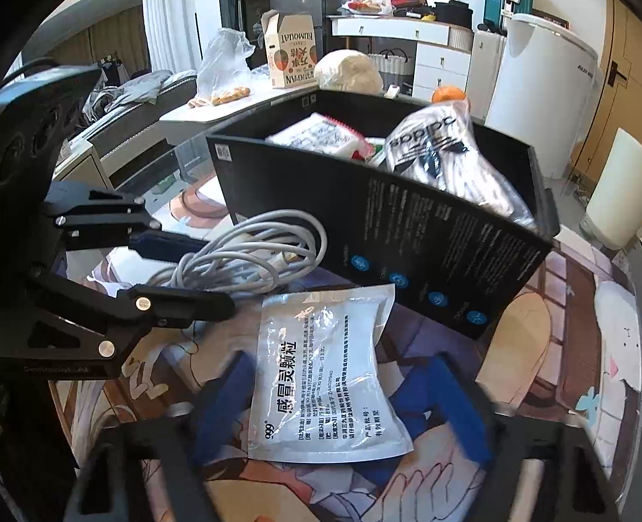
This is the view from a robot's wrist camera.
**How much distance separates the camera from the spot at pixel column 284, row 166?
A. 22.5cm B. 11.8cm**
B.

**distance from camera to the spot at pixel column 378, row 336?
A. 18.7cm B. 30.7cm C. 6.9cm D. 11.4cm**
D.

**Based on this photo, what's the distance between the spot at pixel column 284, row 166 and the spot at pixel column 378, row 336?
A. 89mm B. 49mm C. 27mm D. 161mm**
A.

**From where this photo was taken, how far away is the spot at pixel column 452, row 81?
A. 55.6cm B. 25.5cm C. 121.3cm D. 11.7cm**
C.

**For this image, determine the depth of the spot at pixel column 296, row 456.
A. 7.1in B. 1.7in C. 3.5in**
C.

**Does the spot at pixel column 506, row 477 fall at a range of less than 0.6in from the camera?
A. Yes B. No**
B.

